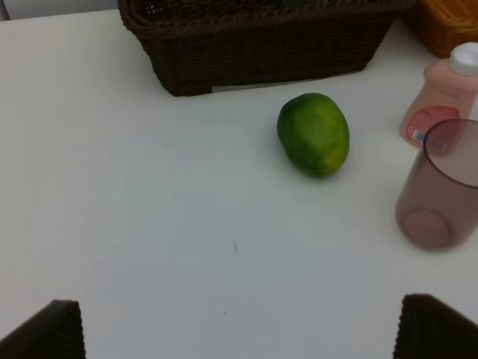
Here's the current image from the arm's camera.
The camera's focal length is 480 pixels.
Which direction, left or right, aligns the end effector with the dark basket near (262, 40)? Right
Between the green fruit and the cup, which sits closer to the tool tip? The cup
fingertips to the dark basket, forward component along the tool axis only? I need it in millimeters. 400 millimeters
